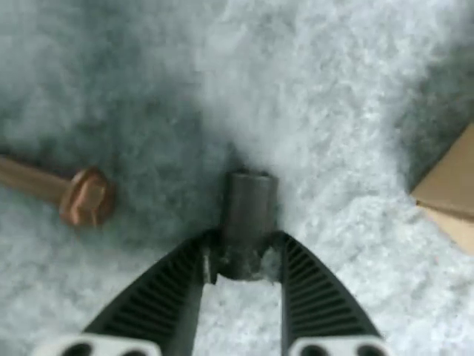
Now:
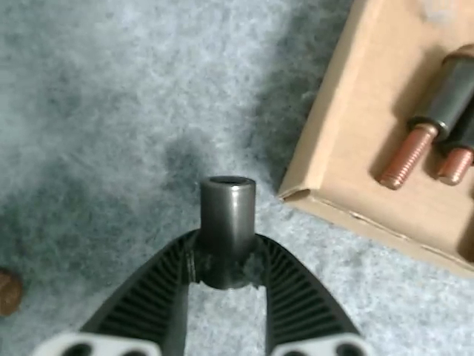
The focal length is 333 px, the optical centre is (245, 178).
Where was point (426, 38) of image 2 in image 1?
out of view
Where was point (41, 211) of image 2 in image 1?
[150, 129]
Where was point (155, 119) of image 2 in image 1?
[304, 58]
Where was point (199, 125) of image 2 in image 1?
[351, 83]
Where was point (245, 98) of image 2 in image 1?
[414, 66]
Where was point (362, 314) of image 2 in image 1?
[446, 343]
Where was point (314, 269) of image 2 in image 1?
[416, 283]
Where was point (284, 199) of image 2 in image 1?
[416, 201]
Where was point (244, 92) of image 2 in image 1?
[416, 58]
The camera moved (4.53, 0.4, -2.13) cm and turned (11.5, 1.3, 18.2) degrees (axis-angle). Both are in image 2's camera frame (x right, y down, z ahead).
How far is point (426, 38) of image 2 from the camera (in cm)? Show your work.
Match in image 1: out of view, so can't triangulate
Depth by eye ≈ 16.2 cm
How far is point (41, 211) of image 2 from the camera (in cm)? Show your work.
Match in image 1: (150, 129)
Lens distortion: small
Corrected for the turn = (150, 129) rotated by (-11.5, -1.3, -18.2) degrees = (142, 228)
Parallax in x = 142 - 41 = 101 px
Pixels from centre = 142 - 245 = -103 px
Depth = (focal length · move right - pixels from centre · move ahead) / parallax = (333 · 4.53 - (-103) · (-2.13)) / 101 = (1508.49 - 219.39) / 101 = 1289.1 / 101 = 12.8 cm
